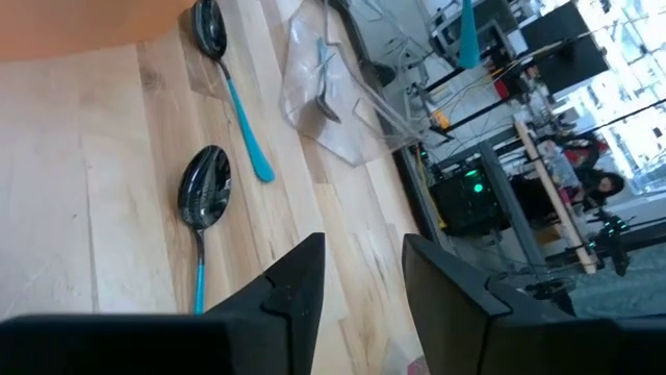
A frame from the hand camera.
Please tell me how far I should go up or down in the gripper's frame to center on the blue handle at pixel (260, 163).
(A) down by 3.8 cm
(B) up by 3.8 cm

A

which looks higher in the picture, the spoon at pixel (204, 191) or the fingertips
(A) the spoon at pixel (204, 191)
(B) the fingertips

A

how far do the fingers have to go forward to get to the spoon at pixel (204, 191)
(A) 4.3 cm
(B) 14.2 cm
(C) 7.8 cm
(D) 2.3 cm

B

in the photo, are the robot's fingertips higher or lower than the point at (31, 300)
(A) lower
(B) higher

B

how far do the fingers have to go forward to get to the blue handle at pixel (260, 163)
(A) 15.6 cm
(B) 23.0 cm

B

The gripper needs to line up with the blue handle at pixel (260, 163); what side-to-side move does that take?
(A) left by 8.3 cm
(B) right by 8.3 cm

A

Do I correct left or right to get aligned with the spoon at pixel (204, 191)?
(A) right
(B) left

B

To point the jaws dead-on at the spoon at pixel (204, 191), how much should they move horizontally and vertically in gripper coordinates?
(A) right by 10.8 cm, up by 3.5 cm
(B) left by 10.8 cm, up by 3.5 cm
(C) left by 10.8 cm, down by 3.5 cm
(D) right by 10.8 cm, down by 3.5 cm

C

